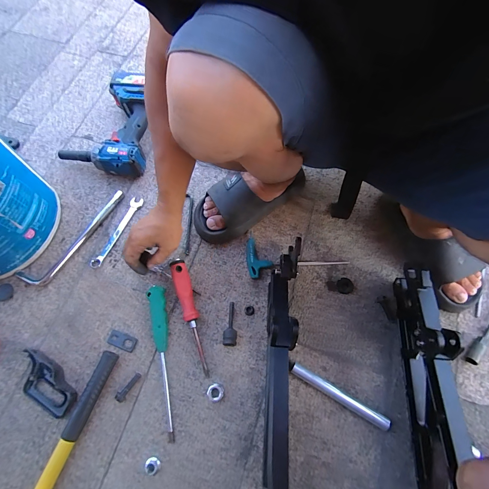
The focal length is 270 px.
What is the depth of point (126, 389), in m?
0.457
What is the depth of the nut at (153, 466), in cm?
42.2
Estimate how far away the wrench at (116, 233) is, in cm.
57.4
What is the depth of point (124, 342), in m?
0.492
